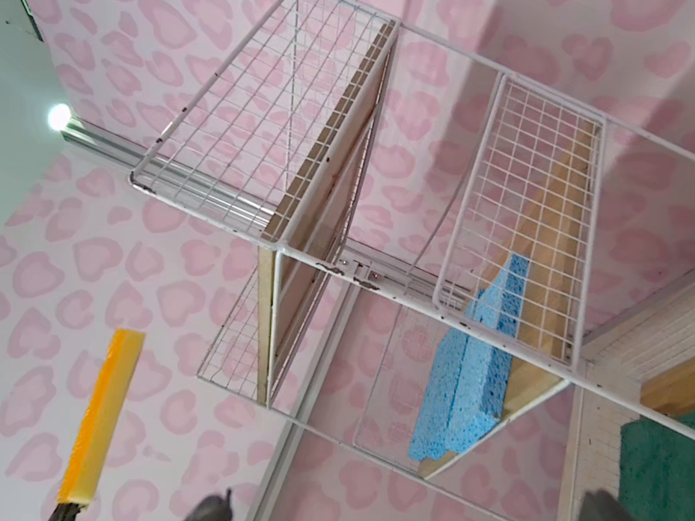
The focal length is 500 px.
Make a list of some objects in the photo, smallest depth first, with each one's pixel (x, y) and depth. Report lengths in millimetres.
1. wooden board: [316, 203], 299 mm
2. blue sponge: [477, 407], 307 mm
3. wooden board: [549, 233], 341 mm
4. white wire rack: [230, 362], 793 mm

